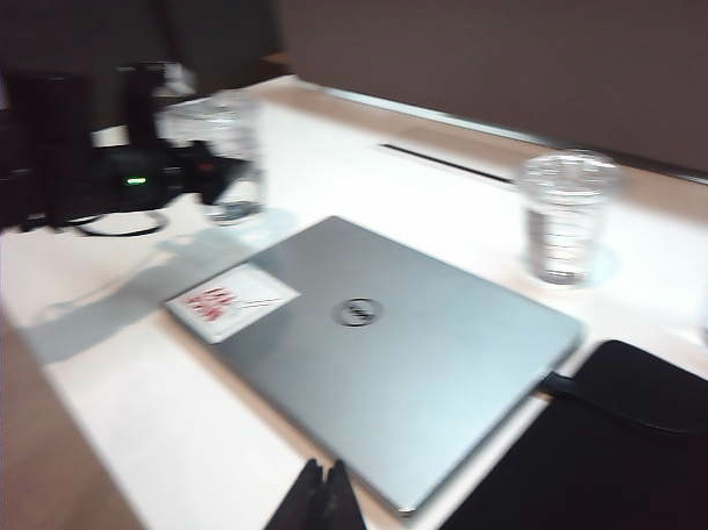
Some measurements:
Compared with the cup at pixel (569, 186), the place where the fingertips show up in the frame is lower.
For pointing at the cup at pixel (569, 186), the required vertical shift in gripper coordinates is down.
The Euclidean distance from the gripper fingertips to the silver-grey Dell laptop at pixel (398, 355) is 0.335 meters.
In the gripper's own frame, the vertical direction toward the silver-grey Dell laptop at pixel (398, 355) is down.
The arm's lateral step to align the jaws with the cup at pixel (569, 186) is 0.169 meters right.
